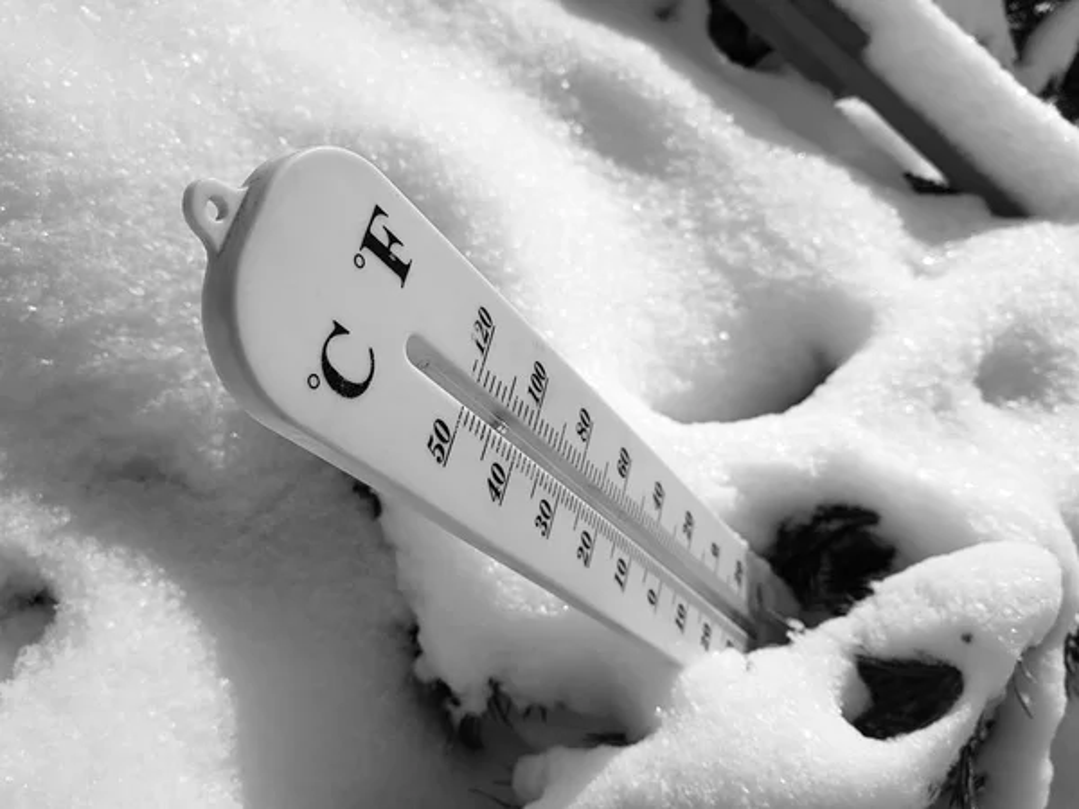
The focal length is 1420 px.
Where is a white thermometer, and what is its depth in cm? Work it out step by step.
Pixel: (459, 401)
Edges: (189, 191), (756, 644)
Apparent size = √((756 − 189)² + (644 − 191)²) = 726 px
Physical size ≈ 11.0 cm
Depth = focal length × physical size ÷ apparent size = 1420 × 11.0 ÷ 726 = 21.5 cm
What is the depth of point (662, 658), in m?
0.269
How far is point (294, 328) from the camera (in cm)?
18.8
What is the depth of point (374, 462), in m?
0.198
